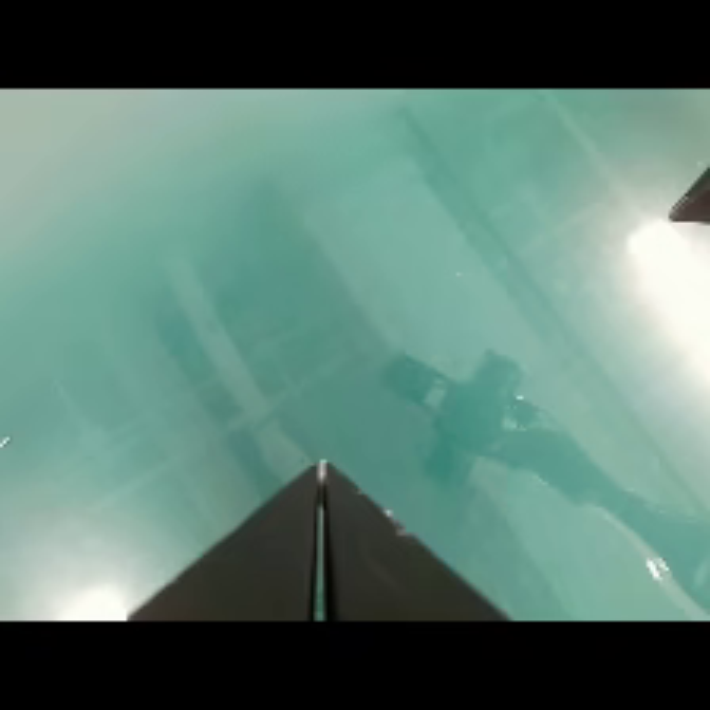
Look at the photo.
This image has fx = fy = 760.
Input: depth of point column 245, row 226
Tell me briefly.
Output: About 0.504 m from the camera.
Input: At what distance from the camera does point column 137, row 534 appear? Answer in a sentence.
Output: It's 0.443 m away.
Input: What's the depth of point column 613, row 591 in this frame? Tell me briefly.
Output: Depth: 0.447 m.
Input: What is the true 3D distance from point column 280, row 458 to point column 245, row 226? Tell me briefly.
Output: Around 0.157 m.
